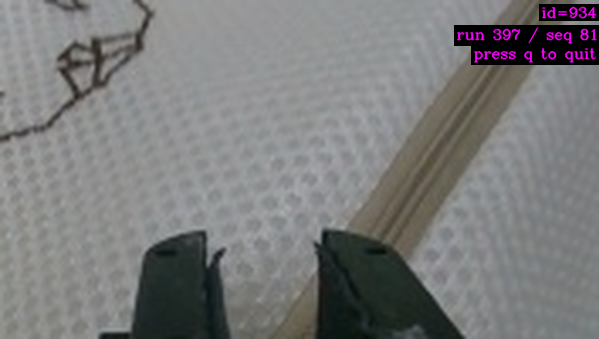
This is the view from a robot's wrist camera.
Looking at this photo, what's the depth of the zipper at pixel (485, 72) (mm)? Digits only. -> 184
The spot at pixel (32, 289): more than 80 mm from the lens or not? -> Yes
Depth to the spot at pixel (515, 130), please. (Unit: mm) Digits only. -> 167
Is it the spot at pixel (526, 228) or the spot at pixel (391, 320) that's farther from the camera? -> spot at pixel (526, 228)
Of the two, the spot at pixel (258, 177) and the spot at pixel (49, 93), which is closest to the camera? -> spot at pixel (258, 177)
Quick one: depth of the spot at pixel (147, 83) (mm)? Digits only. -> 171
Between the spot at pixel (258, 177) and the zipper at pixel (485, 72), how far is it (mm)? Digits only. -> 72
